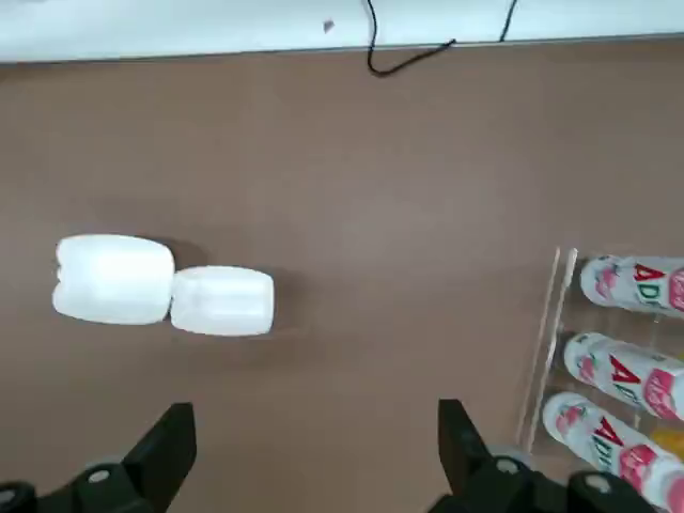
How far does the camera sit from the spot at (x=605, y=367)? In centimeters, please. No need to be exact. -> 46 cm from the camera.
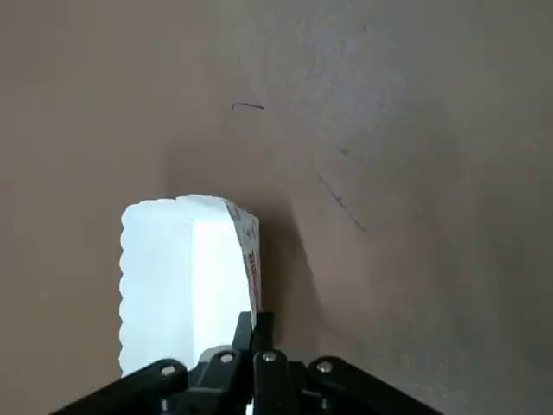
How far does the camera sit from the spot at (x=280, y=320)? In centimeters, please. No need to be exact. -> 20 cm from the camera.
